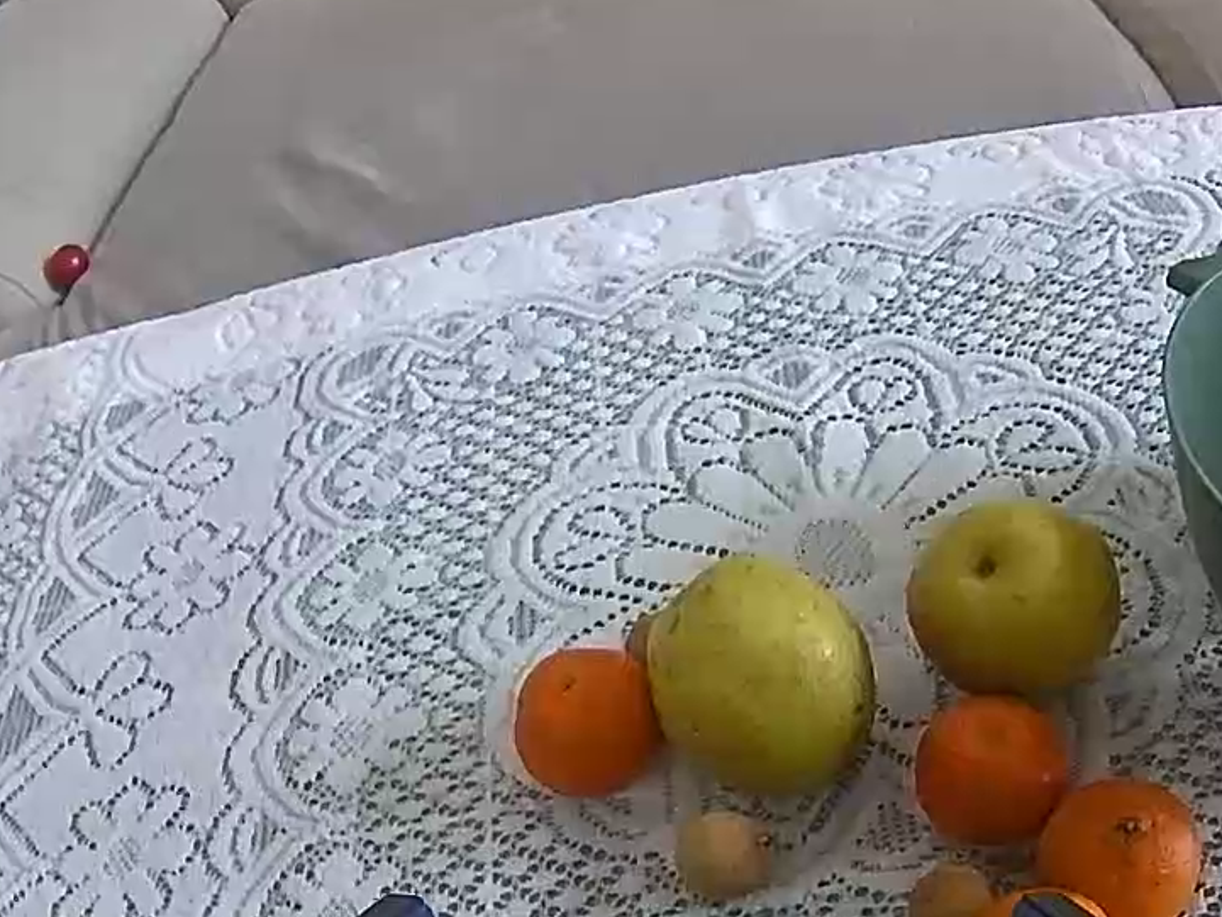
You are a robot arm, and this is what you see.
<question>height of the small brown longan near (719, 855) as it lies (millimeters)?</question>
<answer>23 mm</answer>
